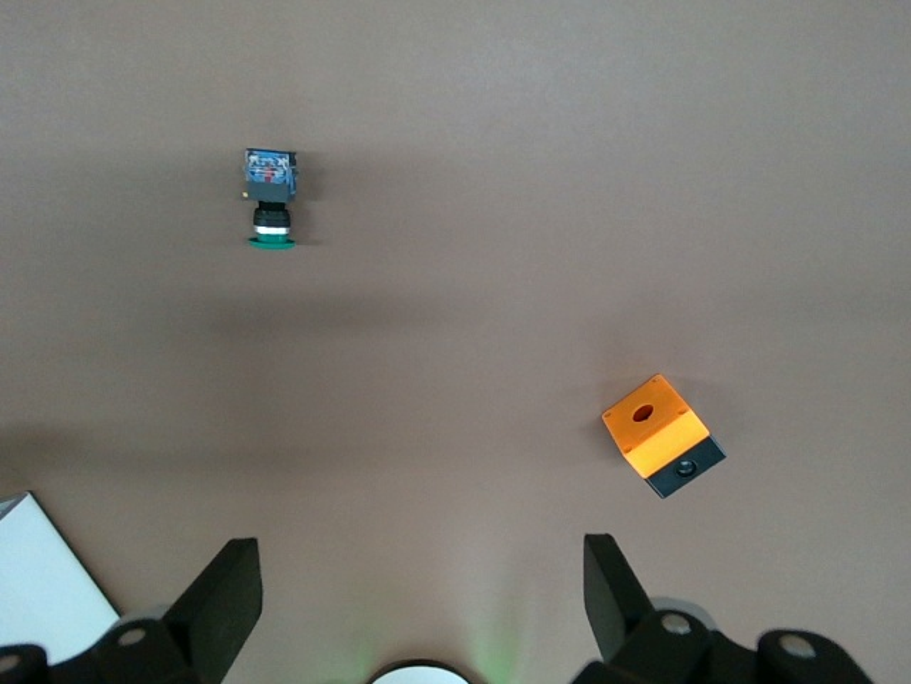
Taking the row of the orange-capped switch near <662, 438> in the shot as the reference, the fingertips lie below it.
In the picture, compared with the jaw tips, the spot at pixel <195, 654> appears lower.
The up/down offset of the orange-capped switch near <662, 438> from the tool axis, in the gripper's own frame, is 5.9 centimetres down.
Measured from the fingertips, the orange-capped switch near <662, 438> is 37.1 centimetres away.
